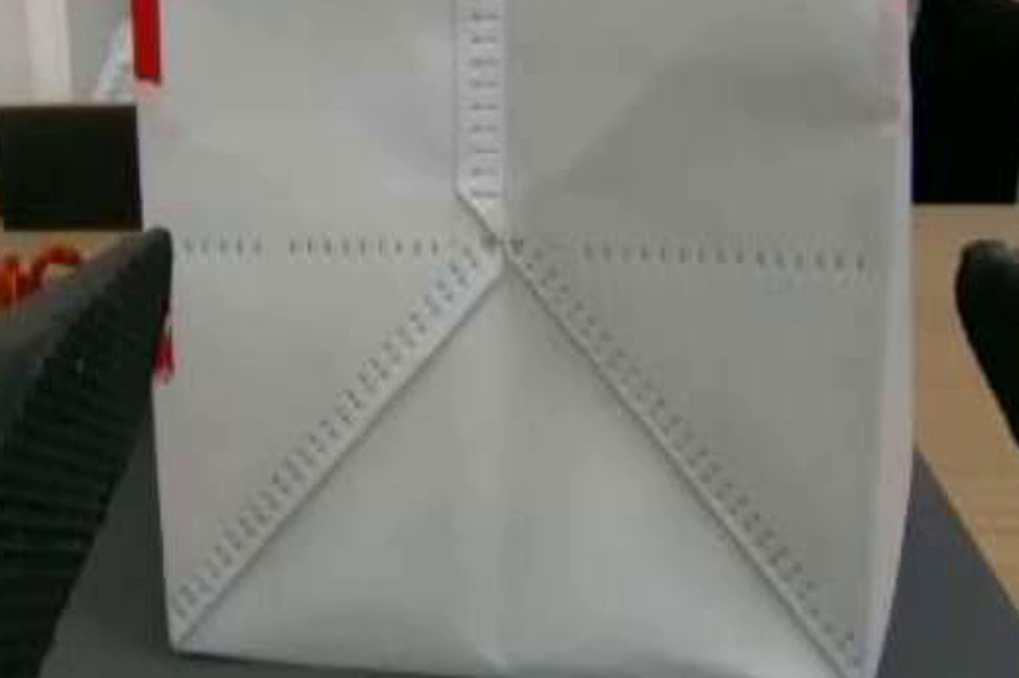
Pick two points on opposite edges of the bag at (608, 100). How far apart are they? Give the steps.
Physical size ≈ 18.9 cm
Edges: (139, 93), (905, 106)
Apparent size = √((905 − 139)² + (106 − 93)²) = 766 px
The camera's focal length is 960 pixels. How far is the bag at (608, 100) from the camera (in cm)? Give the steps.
Distance from the camera = focal length × physical size ÷ apparent size = 960 × 18.9 ÷ 766 = 23.7 cm
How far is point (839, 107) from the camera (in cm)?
21.9
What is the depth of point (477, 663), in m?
0.252
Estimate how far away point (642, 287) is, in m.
0.234
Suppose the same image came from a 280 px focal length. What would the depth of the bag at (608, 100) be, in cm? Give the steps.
Distance from the camera = focal length × physical size ÷ apparent size = 280 × 18.9 ÷ 766 = 6.9 cm
